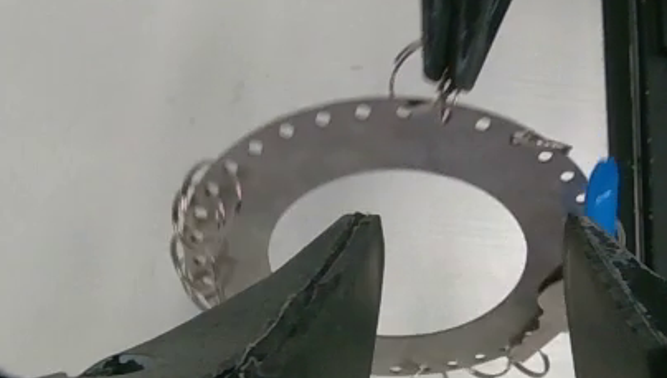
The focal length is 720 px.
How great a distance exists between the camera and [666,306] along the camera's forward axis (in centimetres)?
8.8

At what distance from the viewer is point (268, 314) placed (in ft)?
0.312

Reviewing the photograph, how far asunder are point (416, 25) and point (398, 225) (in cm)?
13.3

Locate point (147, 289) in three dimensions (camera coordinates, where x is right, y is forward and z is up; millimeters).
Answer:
(-96, 412, -53)

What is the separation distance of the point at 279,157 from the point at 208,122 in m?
0.235

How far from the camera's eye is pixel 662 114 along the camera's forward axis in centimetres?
46.3

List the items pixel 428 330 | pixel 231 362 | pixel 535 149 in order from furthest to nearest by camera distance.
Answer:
pixel 428 330 > pixel 535 149 > pixel 231 362

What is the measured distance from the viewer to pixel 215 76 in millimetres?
444

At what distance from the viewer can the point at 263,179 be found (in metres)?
0.217

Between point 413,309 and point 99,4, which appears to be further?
point 99,4

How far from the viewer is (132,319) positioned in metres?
0.408

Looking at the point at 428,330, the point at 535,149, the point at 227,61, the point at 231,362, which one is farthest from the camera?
the point at 227,61

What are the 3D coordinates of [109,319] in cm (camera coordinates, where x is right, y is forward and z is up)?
(-11.3, 40.7, -6.7)

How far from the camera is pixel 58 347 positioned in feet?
1.319

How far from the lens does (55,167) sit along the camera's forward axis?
0.424 m

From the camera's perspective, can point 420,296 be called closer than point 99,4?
Yes

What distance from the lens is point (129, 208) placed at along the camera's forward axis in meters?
0.422

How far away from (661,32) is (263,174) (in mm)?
375

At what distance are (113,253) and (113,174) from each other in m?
0.044

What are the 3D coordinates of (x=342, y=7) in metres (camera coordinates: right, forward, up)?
(0.006, 0.462, 0.117)

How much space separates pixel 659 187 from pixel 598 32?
0.117 m

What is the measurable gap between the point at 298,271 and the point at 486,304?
33.1 cm

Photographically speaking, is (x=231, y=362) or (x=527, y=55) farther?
(x=527, y=55)
